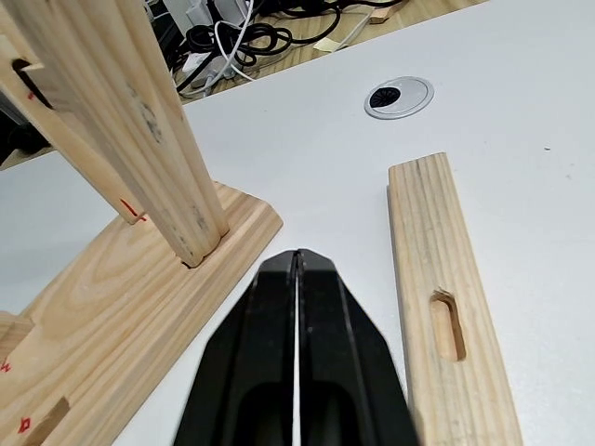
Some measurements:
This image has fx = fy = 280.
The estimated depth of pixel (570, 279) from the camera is 14 centimeters.
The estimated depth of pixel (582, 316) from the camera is 13 centimeters.
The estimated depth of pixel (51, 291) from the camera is 24 centimeters.
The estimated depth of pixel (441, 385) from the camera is 12 centimeters.
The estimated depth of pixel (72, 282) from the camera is 23 centimeters.
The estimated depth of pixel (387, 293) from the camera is 17 centimeters.
